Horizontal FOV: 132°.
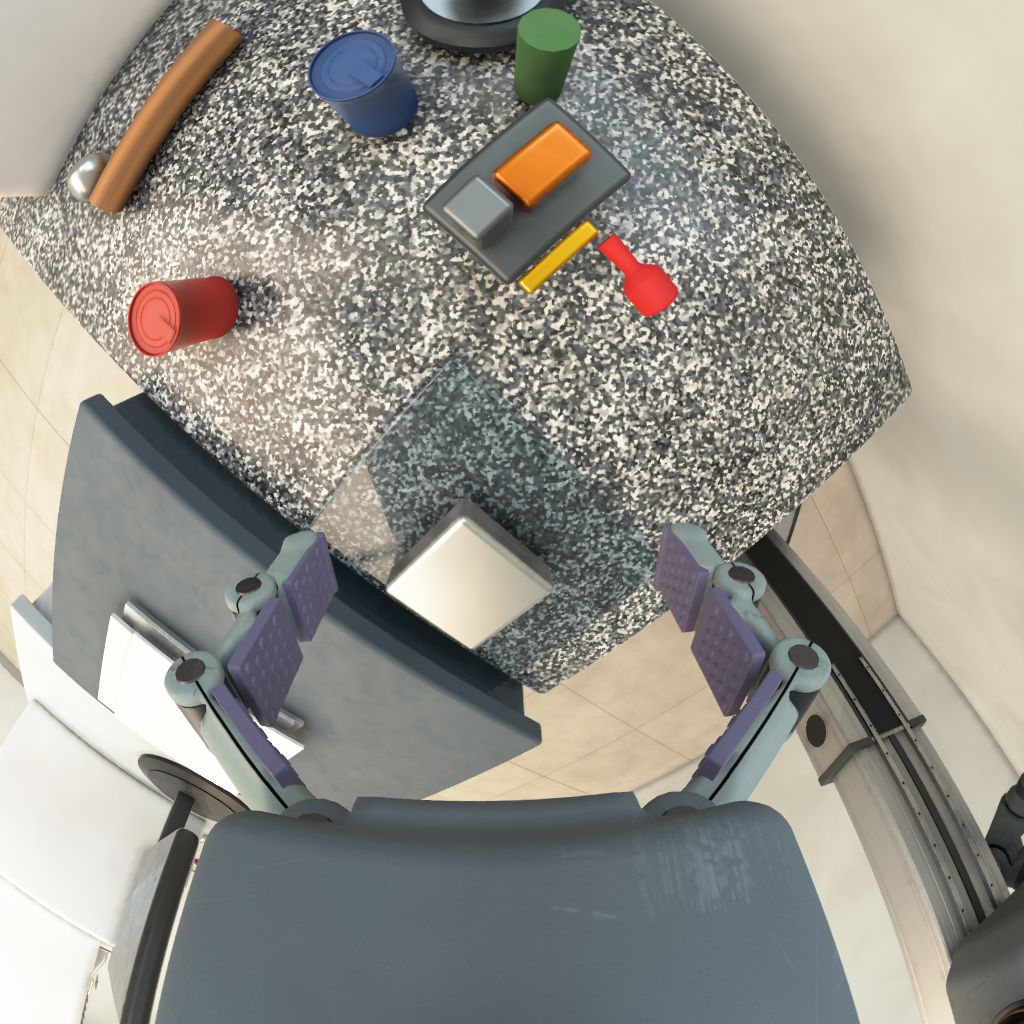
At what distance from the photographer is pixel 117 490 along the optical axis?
1.207ft

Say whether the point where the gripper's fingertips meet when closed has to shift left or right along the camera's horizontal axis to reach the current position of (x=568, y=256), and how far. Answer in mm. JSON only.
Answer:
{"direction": "right", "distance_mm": 39}

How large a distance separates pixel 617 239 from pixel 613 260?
0.014m

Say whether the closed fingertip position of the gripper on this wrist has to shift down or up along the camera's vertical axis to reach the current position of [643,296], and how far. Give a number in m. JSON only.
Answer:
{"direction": "up", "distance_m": 0.145}

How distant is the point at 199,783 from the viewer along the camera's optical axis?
0.739 metres

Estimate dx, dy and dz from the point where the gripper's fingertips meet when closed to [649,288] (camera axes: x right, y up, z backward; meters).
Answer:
(0.088, 0.148, -0.097)

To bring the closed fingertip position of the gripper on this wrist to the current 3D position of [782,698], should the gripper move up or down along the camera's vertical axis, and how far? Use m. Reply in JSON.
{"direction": "down", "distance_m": 0.022}

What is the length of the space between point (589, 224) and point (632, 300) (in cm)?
5.5

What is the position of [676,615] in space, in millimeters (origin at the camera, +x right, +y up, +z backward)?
(49, -31, -125)

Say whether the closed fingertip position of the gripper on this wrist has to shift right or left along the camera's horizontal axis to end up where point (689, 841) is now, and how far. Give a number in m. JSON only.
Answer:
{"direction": "right", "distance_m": 0.026}

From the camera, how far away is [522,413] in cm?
42.7

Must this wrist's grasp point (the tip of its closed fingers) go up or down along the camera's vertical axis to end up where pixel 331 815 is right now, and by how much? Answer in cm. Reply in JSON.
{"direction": "down", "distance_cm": 3.1}

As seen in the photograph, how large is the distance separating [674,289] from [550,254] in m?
0.079

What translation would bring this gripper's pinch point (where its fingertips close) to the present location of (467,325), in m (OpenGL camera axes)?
(-0.035, 0.186, -0.245)

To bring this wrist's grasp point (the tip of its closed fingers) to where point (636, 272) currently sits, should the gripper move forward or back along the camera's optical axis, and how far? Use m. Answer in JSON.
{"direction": "forward", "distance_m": 0.098}

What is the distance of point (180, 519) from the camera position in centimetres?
38.8

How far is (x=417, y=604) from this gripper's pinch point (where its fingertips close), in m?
0.342

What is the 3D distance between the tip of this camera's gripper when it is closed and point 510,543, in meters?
0.307

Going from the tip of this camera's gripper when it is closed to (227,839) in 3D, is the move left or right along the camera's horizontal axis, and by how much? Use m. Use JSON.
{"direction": "left", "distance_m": 0.028}

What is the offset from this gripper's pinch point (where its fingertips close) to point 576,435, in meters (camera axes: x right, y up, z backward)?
(0.070, 0.091, -0.299)
